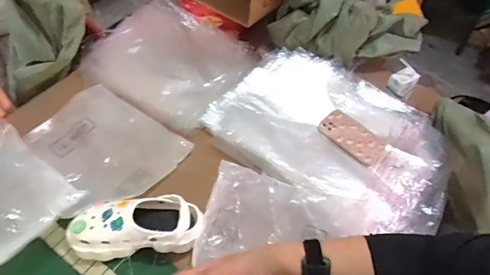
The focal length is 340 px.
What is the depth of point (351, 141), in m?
0.851
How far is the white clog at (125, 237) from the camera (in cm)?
70.9
